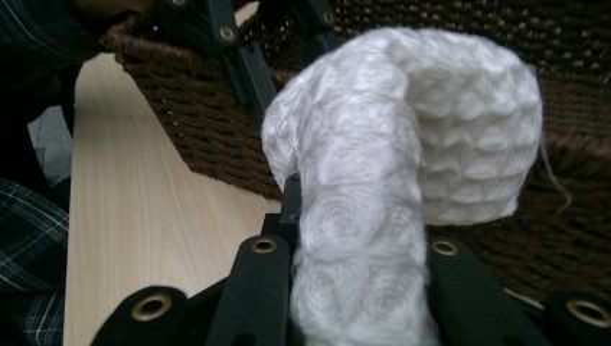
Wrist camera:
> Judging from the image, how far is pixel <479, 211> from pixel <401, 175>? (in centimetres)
About 4.6 cm.
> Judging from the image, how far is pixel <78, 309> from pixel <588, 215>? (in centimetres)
About 28.2 cm.
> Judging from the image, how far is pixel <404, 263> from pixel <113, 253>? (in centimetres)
About 23.2 cm.
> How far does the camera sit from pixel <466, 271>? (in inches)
About 2.6 in.
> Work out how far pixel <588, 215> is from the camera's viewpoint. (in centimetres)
About 12.7 cm.
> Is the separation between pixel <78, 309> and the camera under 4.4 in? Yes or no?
No.
